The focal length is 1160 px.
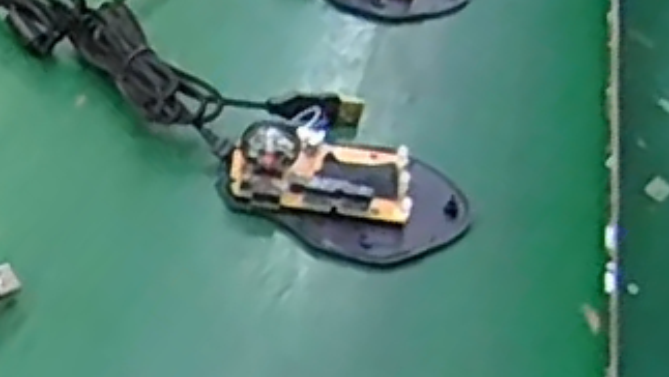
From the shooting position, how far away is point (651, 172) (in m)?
0.576

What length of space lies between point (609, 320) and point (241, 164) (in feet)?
0.550

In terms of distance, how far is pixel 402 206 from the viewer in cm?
52.0

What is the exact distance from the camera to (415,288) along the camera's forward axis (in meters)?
0.497

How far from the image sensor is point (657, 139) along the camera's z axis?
0.592m

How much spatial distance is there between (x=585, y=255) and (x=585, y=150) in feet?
0.247

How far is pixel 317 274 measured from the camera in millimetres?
494

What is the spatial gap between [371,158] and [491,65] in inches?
4.59

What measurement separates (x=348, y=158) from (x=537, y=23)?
0.174 m

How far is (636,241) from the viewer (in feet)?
1.808

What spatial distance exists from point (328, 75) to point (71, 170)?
0.485 ft

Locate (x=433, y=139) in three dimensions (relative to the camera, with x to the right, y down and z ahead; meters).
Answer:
(0.047, -0.023, 0.569)

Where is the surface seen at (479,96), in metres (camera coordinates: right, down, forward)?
(0.072, -0.047, 0.602)

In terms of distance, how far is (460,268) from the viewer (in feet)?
1.674

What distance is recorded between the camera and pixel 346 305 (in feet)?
1.600

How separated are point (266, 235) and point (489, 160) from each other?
126 millimetres

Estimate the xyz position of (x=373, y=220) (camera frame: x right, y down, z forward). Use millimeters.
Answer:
(16, 14, 514)

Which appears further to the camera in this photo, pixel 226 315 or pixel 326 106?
pixel 326 106

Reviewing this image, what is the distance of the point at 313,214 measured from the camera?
509 millimetres
